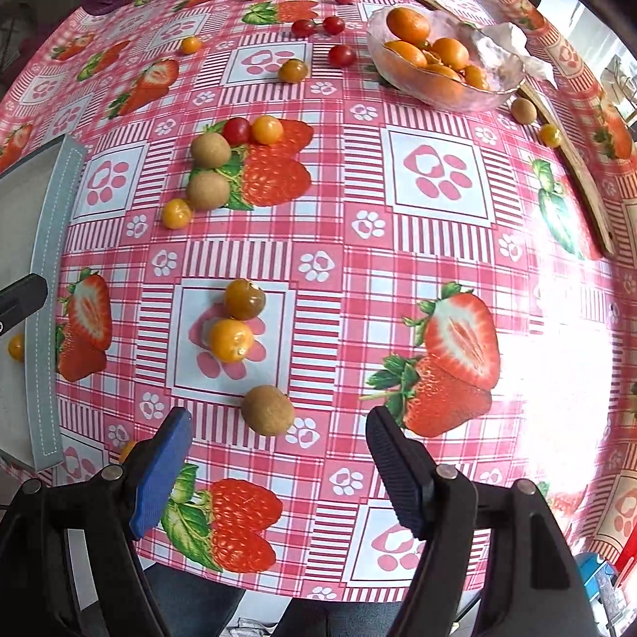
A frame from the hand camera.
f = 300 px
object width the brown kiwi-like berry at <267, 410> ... 27 millimeters
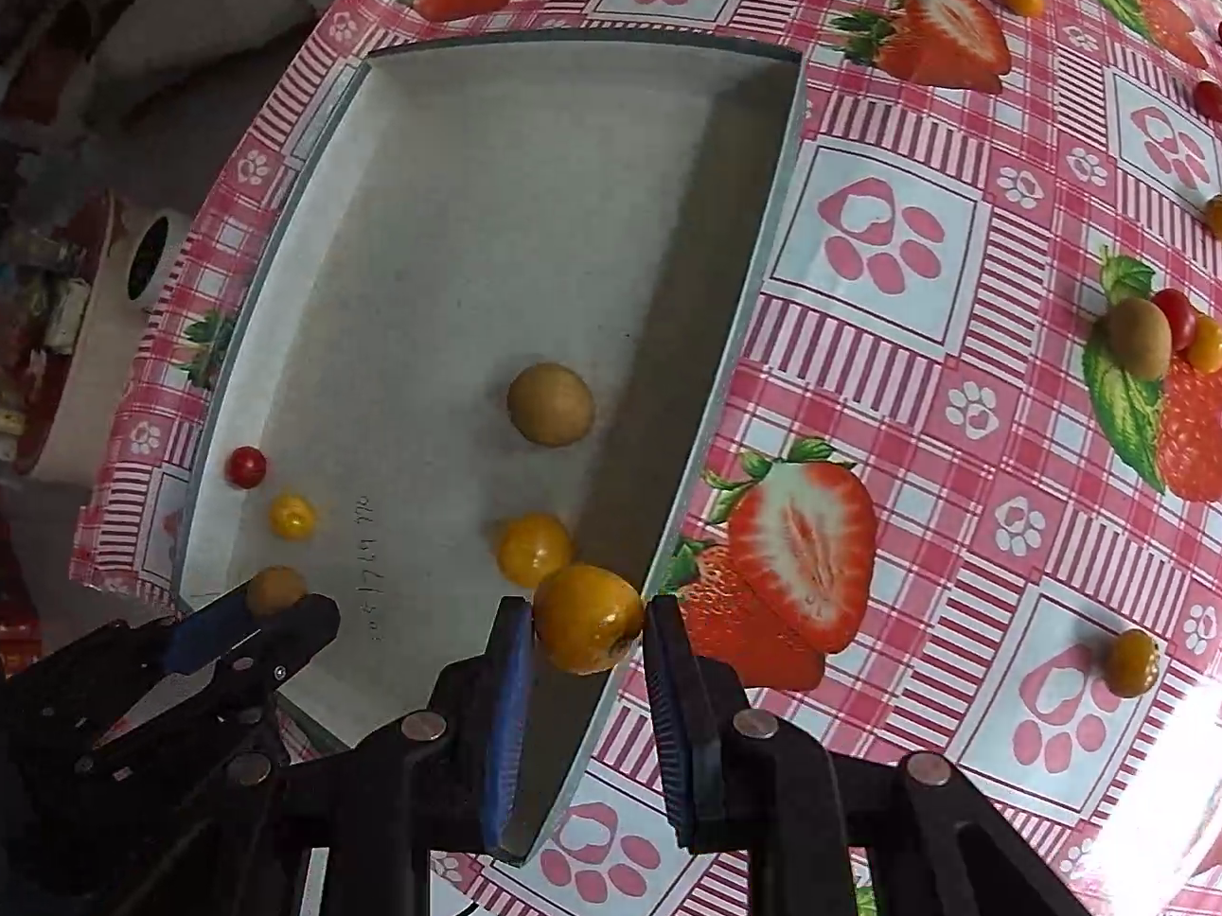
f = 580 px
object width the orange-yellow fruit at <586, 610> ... 22 millimeters
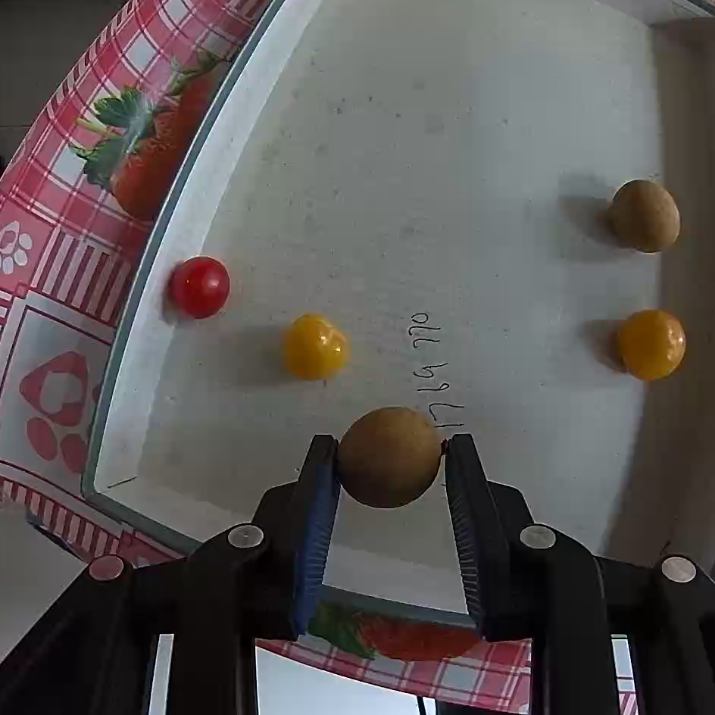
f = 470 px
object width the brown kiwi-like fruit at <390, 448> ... 25 millimeters
